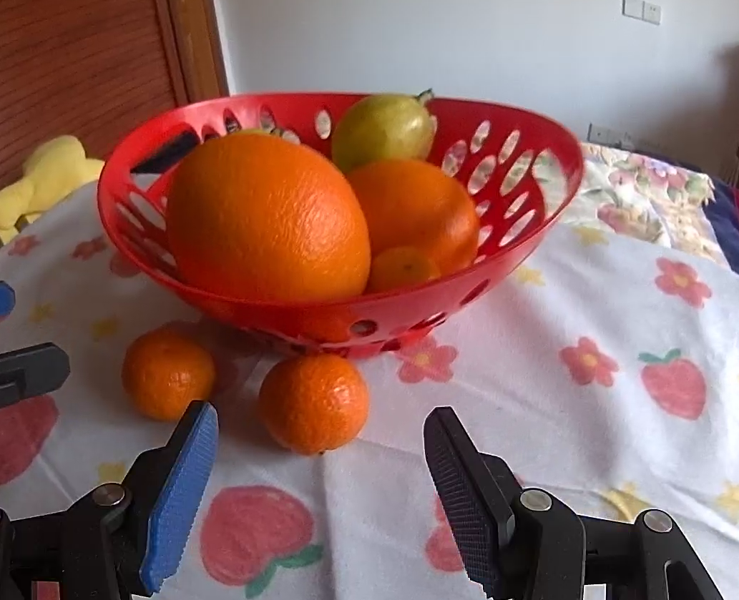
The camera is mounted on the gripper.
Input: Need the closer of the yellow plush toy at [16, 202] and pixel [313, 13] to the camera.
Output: yellow plush toy at [16, 202]
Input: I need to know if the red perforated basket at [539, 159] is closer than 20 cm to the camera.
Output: No.
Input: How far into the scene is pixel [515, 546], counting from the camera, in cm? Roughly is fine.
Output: 7
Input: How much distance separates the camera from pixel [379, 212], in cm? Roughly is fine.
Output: 21
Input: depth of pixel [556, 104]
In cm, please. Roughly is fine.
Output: 167
